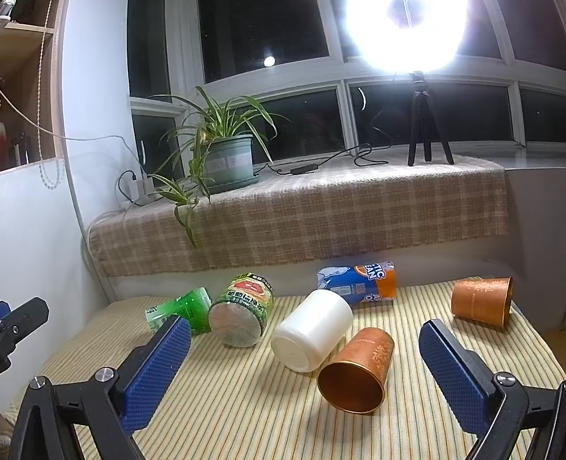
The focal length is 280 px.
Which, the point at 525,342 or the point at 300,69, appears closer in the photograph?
the point at 525,342

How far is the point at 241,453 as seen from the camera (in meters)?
0.208

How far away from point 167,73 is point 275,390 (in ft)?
4.376

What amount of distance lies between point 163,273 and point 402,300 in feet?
1.582

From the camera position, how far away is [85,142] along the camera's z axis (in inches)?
23.09

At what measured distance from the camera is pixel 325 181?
1.511 feet

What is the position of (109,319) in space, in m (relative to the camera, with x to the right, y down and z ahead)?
(-0.389, 0.194, 0.504)

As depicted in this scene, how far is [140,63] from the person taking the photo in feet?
3.283

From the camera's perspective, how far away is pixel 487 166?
1.274 ft

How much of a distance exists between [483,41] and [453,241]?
1.255 meters

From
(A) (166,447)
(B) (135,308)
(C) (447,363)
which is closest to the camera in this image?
(C) (447,363)

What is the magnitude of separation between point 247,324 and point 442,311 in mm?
291

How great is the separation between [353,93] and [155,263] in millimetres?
1017

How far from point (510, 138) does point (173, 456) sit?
1.617 metres

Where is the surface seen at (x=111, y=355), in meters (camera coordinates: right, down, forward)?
(-0.309, 0.217, 0.384)

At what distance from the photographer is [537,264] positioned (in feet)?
1.344

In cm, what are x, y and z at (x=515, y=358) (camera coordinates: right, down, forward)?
(28.0, 15.7, 21.9)

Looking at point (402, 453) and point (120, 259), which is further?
point (120, 259)

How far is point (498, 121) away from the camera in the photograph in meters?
0.967

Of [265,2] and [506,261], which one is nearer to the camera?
[506,261]

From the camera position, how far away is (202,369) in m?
0.344

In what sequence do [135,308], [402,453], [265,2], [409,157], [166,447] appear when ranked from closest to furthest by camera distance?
1. [402,453]
2. [166,447]
3. [409,157]
4. [135,308]
5. [265,2]

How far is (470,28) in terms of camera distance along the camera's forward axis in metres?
0.856
